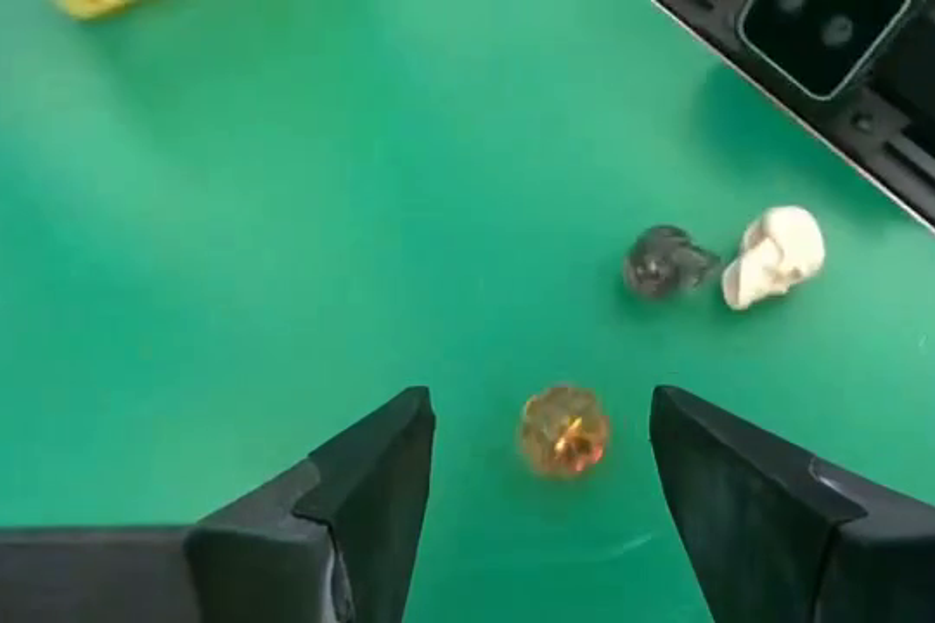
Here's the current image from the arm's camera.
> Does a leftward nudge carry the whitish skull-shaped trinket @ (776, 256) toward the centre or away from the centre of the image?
toward the centre
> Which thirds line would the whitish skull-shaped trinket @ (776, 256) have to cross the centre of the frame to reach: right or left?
left
